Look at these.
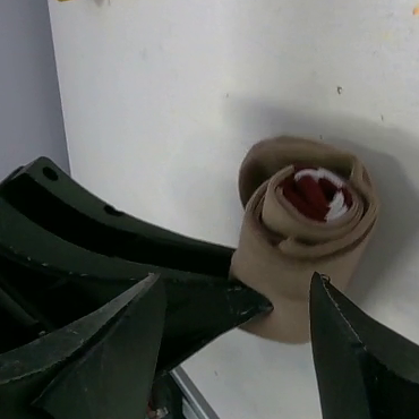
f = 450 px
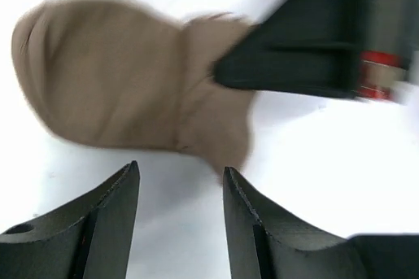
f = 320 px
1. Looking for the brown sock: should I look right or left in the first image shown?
right
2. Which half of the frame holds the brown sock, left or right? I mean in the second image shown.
left
